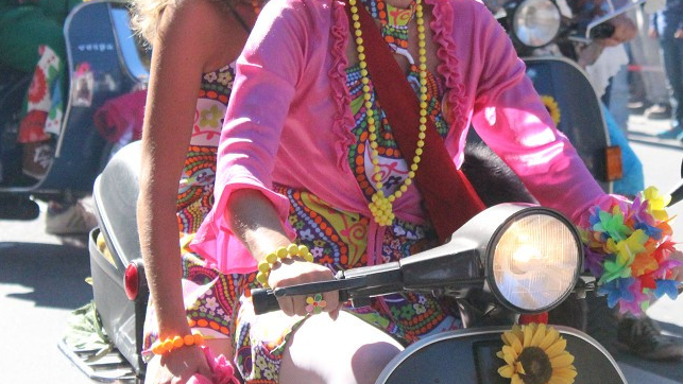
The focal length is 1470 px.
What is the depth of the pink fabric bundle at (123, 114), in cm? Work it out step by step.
Edge pixels: (122, 94), (122, 146)
Actual span: about 21.9 cm
Span in pixels = 146 - 94 = 52 px
Distance = focal length * actual span / span in pixels = 1470 * 21.9 / 52 = 619.1 cm
